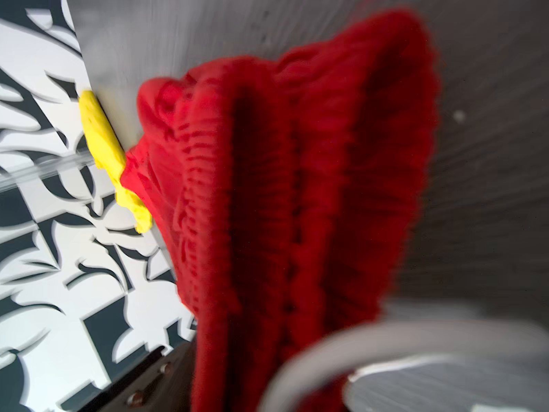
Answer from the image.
Measured in 3D, the distance from pixel x=459, y=357 to pixel x=66, y=77 is 773 mm.
Pixel x=501, y=348 sits 76 mm from the camera.
The z-distance from the camera to pixel x=46, y=200 is 685 mm.
By my estimate, pixel x=15, y=81 is 448 mm from the camera.
